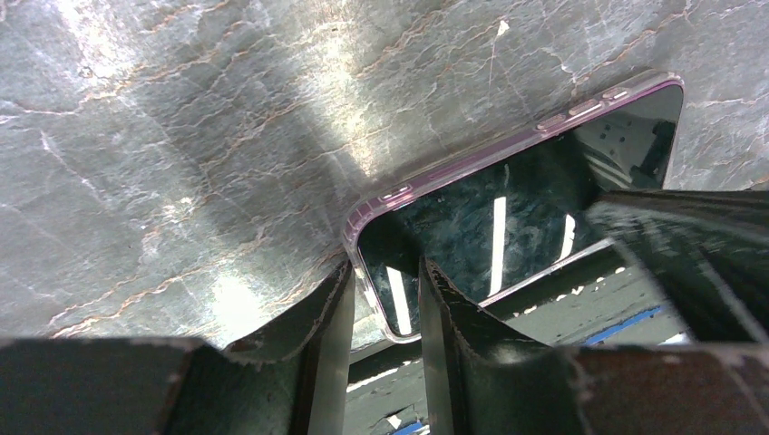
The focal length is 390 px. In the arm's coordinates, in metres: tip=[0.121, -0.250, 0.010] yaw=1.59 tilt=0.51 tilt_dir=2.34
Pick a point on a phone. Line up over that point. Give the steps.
Phone: pixel (484, 215)
Spot straight below the gripper: (386, 267)
Error right in the image ≈ 0.039 m
Error up in the image ≈ 0.016 m
Image right, in the arm's axes = (cos(yaw), sin(yaw)) = (cos(1.59), sin(1.59)) = (-0.019, 1.000)
Image up, in the arm's axes = (-sin(yaw), cos(yaw)) = (-1.000, -0.019)
Move = error right · image right + error up · image up = 0.039 · (-0.019, 1.000) + 0.016 · (-1.000, -0.019) = (-0.017, 0.039) m
Goal = tip + move = (0.121, -0.250) + (-0.017, 0.039) = (0.104, -0.211) m
Distance to move = √((-0.017)² + 0.039²) = 0.043 m
Already lined up (within 0.02 m)? 0.043 ≥ 0.02, so no
